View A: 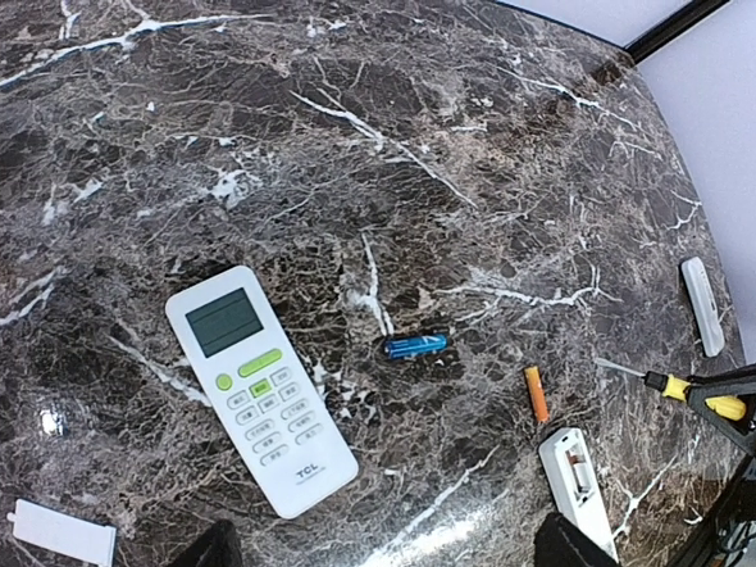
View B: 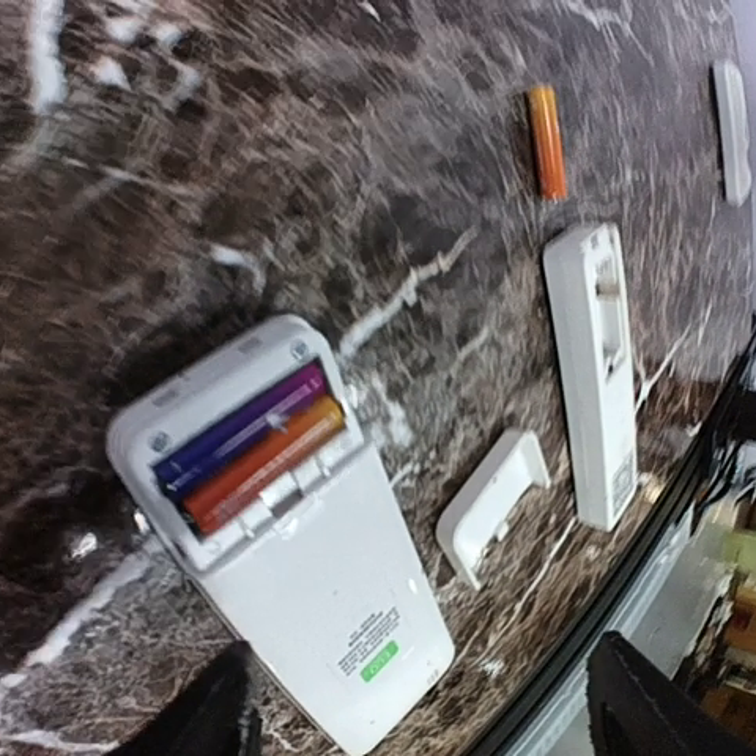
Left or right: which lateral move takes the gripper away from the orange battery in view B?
right
